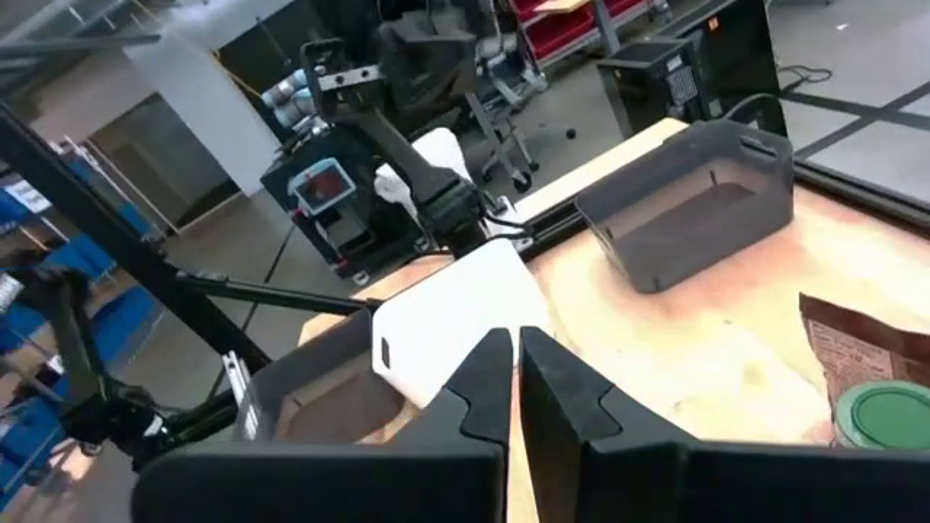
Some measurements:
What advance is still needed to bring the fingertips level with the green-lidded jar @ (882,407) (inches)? 3.4
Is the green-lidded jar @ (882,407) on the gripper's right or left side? right
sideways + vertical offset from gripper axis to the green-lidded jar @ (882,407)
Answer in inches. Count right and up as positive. [7.2, -3.3]
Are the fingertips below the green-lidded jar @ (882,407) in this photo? no
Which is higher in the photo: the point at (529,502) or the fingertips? the fingertips
